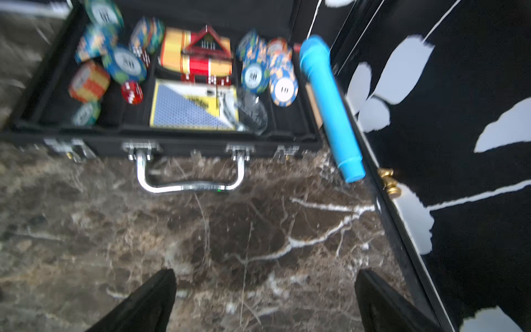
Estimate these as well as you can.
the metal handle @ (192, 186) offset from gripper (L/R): Left by 7.6 cm
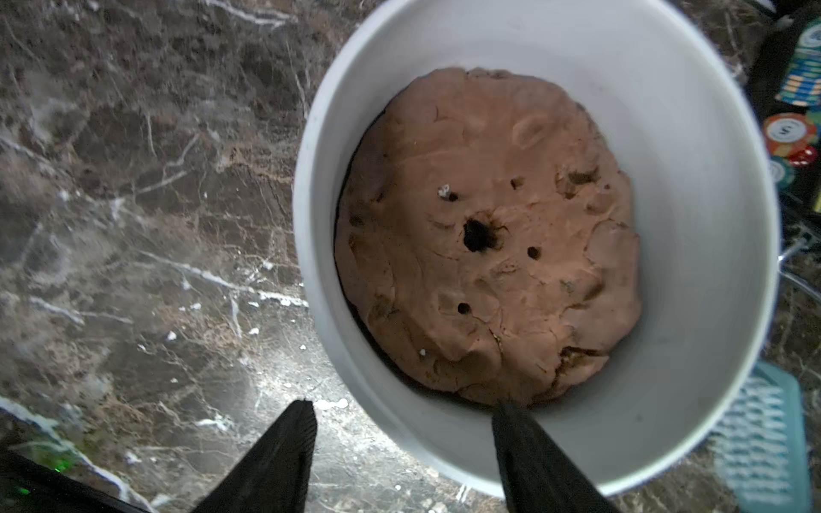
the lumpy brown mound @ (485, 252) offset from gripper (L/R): Right by 4.4 cm
